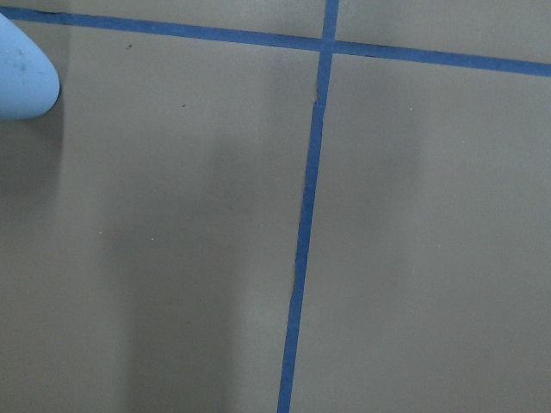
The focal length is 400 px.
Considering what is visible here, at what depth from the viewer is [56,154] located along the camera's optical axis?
1.073 feet

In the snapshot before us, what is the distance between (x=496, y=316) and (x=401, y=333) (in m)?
0.078

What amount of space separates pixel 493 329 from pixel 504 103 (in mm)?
183

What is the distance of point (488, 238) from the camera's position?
1.059ft

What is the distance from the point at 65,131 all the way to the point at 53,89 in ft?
0.110

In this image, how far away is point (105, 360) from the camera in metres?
0.332

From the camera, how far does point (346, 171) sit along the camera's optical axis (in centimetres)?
32.3

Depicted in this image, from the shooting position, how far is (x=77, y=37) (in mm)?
324

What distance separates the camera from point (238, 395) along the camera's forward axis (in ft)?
1.087

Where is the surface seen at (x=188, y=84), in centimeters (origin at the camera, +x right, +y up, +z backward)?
(-7.1, 9.8, -32.3)

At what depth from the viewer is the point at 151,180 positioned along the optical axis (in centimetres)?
32.6

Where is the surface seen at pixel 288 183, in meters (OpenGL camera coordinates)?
(0.010, 0.018, -0.325)

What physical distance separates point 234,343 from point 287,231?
0.103 meters

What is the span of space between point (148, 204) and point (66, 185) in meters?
0.069

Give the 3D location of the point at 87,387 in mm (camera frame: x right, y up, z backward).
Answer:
(-159, -153, -333)

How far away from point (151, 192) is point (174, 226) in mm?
34

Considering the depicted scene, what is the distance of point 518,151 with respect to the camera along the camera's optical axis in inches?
12.61

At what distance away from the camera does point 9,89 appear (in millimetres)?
259
